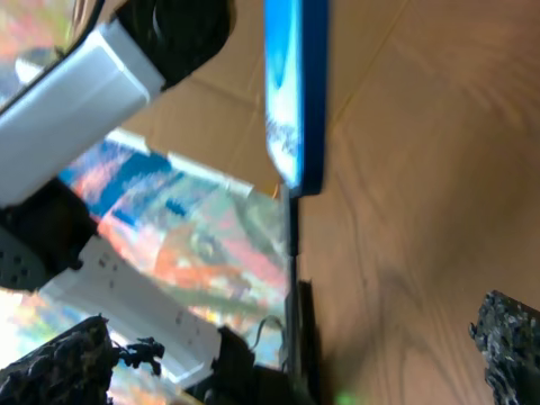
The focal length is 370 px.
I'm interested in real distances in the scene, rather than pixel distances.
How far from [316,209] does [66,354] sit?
68.9 centimetres

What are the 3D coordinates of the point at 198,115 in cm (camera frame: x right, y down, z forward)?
(-16.6, -20.5, 86.0)

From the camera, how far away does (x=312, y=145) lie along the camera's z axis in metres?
0.091

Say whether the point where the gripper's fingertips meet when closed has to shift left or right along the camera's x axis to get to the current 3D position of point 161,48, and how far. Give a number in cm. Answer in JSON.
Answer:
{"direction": "left", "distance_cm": 7.1}

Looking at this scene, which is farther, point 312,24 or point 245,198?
point 245,198

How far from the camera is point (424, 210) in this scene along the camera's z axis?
418mm

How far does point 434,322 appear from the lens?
13.29 inches

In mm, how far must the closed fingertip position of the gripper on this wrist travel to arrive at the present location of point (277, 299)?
1104

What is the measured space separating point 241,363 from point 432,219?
11.05 inches

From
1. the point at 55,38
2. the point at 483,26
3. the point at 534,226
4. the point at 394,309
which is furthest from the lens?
the point at 55,38

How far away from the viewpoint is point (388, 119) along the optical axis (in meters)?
0.596

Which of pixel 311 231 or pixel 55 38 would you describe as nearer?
pixel 311 231

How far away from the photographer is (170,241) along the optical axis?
108.1 centimetres

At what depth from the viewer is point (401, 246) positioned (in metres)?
0.434

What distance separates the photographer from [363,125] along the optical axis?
68.5cm

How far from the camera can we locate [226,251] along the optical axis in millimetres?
1089

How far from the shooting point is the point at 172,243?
108.3cm

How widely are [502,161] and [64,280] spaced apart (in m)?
0.415

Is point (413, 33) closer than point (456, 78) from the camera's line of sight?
No

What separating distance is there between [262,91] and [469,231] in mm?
592

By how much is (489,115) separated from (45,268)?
448 millimetres

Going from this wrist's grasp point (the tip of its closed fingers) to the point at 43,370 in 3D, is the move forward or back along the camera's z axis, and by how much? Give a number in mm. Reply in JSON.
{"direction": "back", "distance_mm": 24}

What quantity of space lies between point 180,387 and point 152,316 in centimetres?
9.3

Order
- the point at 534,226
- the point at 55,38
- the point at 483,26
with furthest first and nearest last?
the point at 55,38, the point at 483,26, the point at 534,226

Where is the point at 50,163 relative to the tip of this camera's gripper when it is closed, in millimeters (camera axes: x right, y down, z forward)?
(-169, -64, 184)

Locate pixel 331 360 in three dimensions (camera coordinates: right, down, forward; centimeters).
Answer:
(8.2, 21.1, 48.4)

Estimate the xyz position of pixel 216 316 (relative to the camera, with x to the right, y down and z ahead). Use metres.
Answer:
(-0.176, 0.378, 1.217)
